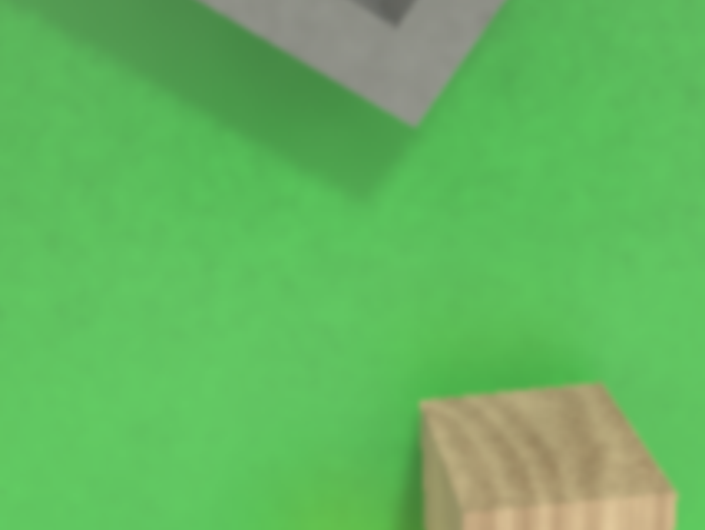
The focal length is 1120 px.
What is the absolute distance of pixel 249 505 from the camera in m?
0.159

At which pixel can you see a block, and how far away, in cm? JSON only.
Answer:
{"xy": [547, 528], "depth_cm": 13.6}

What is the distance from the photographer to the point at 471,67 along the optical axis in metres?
0.136

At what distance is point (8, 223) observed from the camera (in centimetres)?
13.6

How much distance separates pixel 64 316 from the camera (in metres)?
0.142

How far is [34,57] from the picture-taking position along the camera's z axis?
0.128 m

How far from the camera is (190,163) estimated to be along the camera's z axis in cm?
13.6

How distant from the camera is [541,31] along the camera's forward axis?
0.136 meters
